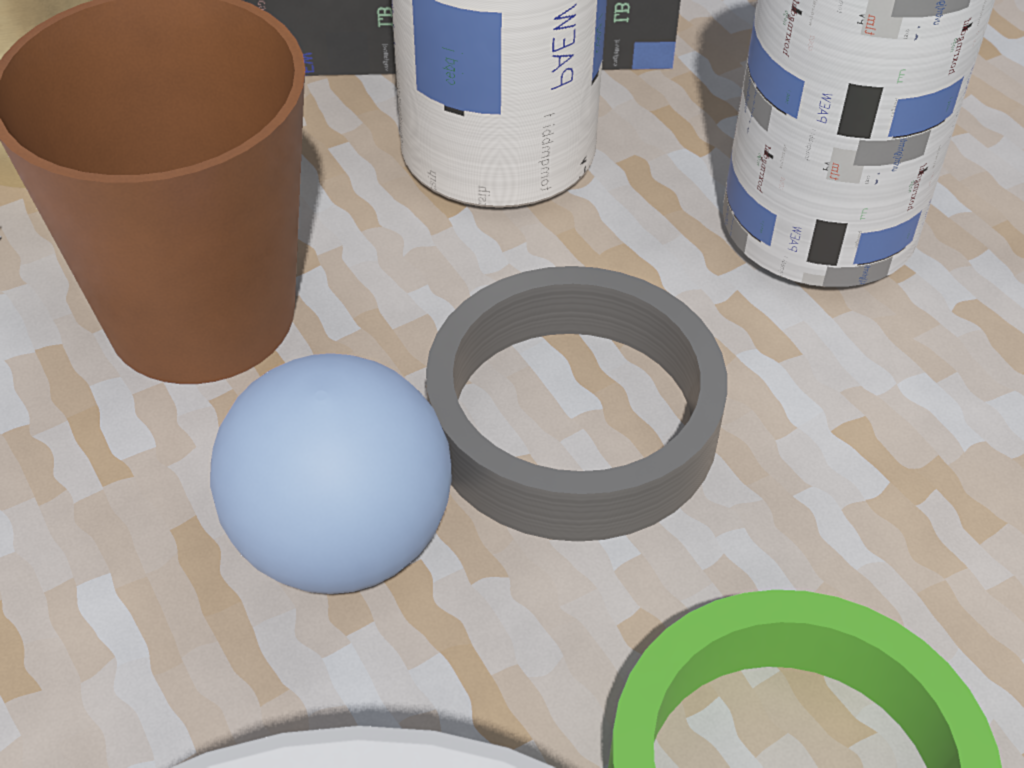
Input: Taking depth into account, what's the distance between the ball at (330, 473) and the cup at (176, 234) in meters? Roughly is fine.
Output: 0.09 m
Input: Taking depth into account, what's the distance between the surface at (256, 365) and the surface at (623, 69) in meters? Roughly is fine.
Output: 0.21 m
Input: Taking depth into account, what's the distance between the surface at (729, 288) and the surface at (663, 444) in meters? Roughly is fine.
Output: 0.07 m
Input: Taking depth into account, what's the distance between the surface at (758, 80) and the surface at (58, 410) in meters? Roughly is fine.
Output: 0.25 m
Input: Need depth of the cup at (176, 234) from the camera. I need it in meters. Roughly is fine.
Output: 0.39 m
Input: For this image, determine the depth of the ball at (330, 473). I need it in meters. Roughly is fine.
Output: 0.36 m
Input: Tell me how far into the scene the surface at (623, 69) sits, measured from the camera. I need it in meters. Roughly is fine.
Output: 0.57 m
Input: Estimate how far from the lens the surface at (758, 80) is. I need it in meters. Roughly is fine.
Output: 0.44 m
